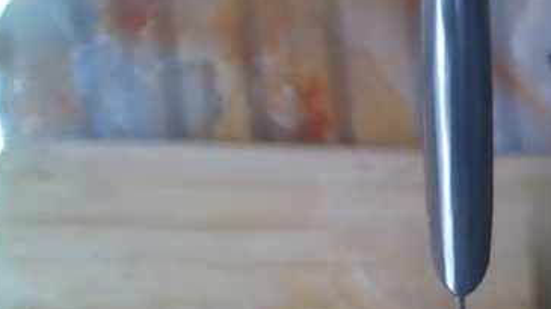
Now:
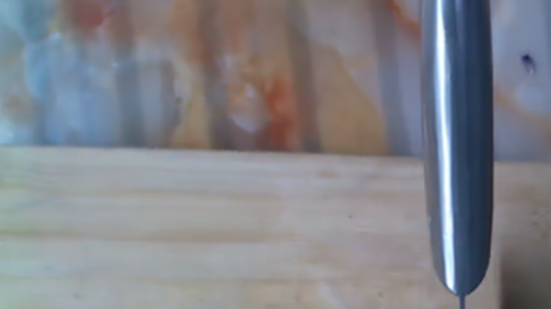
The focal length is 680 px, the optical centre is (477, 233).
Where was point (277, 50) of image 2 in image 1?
[313, 47]
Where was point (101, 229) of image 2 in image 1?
[151, 216]
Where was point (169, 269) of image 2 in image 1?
[215, 253]
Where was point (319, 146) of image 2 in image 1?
[354, 141]
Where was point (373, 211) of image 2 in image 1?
[405, 200]
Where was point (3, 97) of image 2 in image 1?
[56, 91]
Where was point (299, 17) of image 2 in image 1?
[335, 15]
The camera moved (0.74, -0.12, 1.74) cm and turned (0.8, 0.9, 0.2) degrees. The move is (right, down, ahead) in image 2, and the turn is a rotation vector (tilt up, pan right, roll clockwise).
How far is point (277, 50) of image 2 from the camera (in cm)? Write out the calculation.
In image 1: (313, 47)
Lens distortion: small
With the camera's turn undone = (313, 47) rotated by (-0.8, -0.9, -0.2) degrees = (302, 57)
Parallax in x = 302 - 277 = 25 px
Pixels from centre = 302 - 477 = -175 px
Depth = (focal length × move right - pixels from centre × move ahead) / parallax = (680 × 0.74 - (-175) × 1.74) / 25 = (503.2 - (-304.5)) / 25 = 807.7 / 25 = 32.3 cm
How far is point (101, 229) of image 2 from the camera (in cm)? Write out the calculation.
In image 1: (151, 216)
Lens distortion: small
With the camera's turn undone = (151, 216) rotated by (-0.8, -0.9, -0.2) degrees = (138, 227)
Parallax in x = 138 - 101 = 37 px
Pixels from centre = 138 - 477 = -339 px
Depth = (focal length × move right - pixels from centre × move ahead) / parallax = (680 × 0.74 - (-339) × 1.74) / 37 = (503.2 - (-589.86)) / 37 = 1093.06 / 37 = 29.5 cm
